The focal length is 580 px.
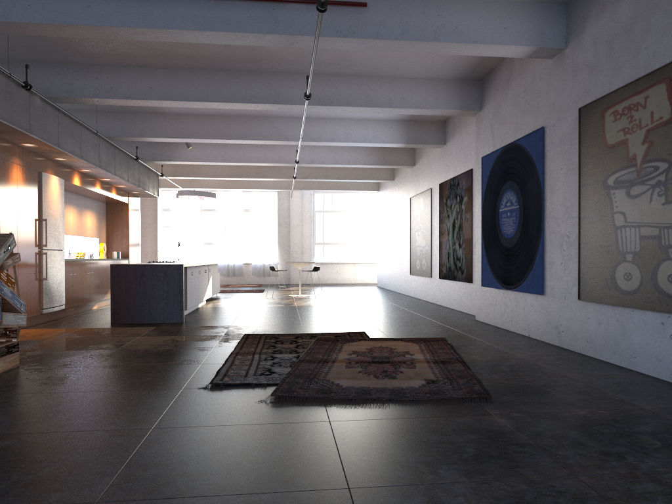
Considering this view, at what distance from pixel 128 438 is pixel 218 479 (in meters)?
0.94

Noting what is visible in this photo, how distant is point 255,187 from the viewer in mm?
20443

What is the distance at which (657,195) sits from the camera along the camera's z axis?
5.07 metres

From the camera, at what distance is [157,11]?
610 centimetres

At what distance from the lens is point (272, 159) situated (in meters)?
14.9

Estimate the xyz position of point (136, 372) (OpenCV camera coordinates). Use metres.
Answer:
(-2.08, 1.00, 5.38)

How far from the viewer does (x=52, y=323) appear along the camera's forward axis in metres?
9.38

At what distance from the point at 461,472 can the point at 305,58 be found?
23.1 ft

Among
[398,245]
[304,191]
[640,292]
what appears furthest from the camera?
[304,191]

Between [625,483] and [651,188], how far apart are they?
3.24 meters

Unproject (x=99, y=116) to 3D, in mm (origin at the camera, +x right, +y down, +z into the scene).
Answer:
(-5180, -2936, 11512)

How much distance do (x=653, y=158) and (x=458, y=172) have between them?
6552 mm

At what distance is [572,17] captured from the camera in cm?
656

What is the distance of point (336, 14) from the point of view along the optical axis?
6.35 metres

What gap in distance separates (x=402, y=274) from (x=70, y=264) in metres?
9.11

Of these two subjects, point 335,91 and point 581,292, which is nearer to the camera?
point 581,292

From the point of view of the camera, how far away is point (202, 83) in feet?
29.4

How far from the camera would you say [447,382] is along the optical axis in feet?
15.6

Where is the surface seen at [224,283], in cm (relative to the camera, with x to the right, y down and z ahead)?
(-539, 76, 2304)

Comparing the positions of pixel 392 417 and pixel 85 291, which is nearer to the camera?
pixel 392 417

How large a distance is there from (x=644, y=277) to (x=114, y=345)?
5.89 m

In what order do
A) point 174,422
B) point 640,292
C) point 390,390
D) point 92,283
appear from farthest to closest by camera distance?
point 92,283
point 640,292
point 390,390
point 174,422

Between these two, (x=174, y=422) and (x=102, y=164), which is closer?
(x=174, y=422)
